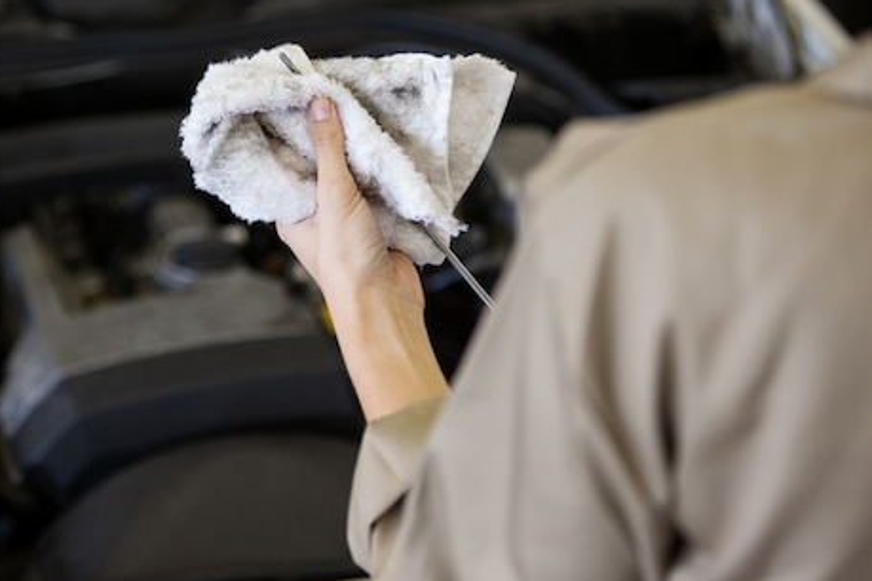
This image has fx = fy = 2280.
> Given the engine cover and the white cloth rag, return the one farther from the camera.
The engine cover.
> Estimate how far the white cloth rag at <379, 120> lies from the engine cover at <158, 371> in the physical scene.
Roughly 67 cm.
